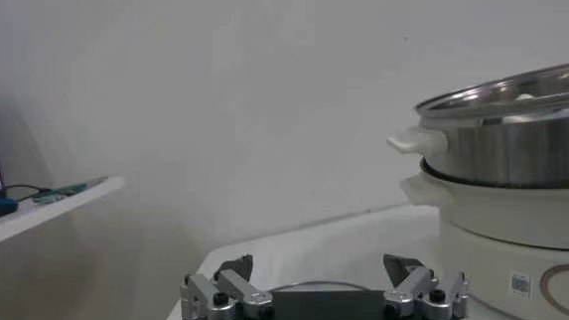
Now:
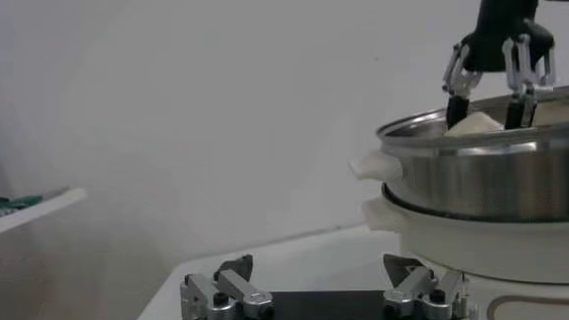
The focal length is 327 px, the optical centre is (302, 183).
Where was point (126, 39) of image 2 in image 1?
[156, 30]
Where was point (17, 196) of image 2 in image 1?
[59, 186]
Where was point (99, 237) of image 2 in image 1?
[135, 225]
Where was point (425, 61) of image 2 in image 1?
[455, 39]
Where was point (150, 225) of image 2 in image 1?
[183, 212]
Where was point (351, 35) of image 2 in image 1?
[378, 15]
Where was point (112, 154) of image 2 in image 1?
[146, 144]
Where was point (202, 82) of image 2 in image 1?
[230, 70]
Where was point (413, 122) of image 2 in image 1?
[451, 99]
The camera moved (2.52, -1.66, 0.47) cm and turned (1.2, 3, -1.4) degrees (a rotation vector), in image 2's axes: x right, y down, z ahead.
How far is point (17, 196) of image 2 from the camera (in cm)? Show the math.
Match in image 1: (59, 186)
Lens distortion: small
Without the rotation = (59, 186) rotated by (-1.2, -3, 1.4) degrees = (31, 187)
Shift in x = 31 − 17 = 14 px
Pixels from centre = 31 − 302 = -271 px
Depth = (focal length × move right − pixels from centre × move ahead) / shift = (327 × 2.52 − (-271) × 0.47) / 14 = (824.04 − (-127.37)) / 14 = 951.41 / 14 = 68.0 cm
